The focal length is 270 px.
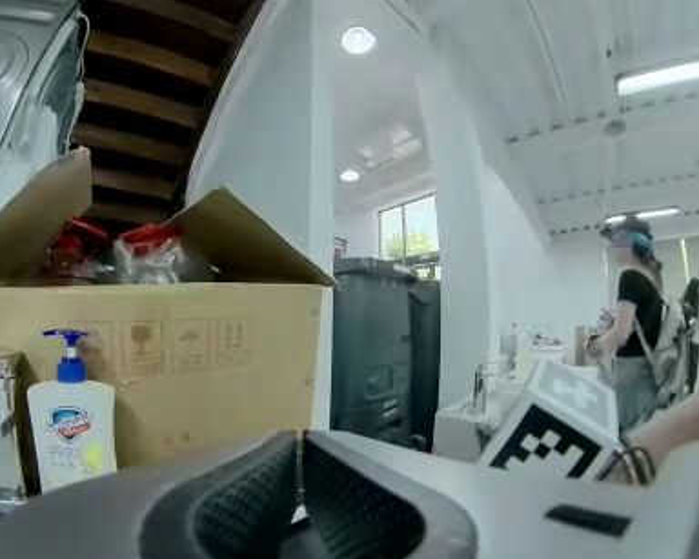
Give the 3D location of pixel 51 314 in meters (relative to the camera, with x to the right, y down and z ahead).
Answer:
(-0.320, 0.036, 0.191)

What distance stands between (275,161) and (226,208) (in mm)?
714

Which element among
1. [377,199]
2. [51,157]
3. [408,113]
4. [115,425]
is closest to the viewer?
[115,425]

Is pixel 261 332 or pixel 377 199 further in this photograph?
pixel 377 199

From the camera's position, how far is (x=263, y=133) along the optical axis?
3.587 ft

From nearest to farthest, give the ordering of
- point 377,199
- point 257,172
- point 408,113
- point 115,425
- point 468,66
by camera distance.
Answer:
point 115,425
point 257,172
point 468,66
point 408,113
point 377,199

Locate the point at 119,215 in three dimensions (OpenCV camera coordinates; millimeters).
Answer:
(-1630, -489, 1526)

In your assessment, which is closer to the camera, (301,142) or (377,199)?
(301,142)

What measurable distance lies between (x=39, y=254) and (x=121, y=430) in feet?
1.624

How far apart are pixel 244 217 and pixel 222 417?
29.4 centimetres

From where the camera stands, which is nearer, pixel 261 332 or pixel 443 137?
pixel 261 332

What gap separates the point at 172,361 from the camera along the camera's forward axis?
11.31 inches

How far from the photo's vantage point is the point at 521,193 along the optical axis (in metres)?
3.290

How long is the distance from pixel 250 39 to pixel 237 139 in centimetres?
86.3

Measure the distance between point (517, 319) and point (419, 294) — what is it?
4.848m

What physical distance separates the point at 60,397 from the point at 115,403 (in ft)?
0.283

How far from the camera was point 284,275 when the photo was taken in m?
0.536

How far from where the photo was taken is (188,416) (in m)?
0.301

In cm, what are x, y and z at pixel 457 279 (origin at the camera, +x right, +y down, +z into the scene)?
(52.7, -0.2, 133.3)

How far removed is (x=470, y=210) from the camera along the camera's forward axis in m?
1.316

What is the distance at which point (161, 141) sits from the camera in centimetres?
141.3

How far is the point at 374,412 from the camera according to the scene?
41.10 inches

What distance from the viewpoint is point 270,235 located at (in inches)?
15.42
